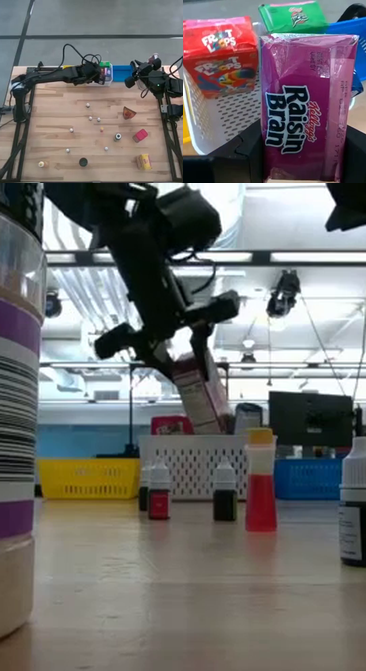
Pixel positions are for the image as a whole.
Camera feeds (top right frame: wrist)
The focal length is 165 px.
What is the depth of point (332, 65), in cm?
6.6
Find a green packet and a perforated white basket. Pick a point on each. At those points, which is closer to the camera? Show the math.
Green packet: at (293, 16), depth: about 17.8 cm
Perforated white basket: at (225, 114), depth: about 24.9 cm
Compare the depths: 17.8 < 24.9
Answer: green packet
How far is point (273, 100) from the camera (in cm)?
6.8
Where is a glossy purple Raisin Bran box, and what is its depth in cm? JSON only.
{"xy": [307, 96], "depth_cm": 6.8}
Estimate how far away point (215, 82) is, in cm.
20.0
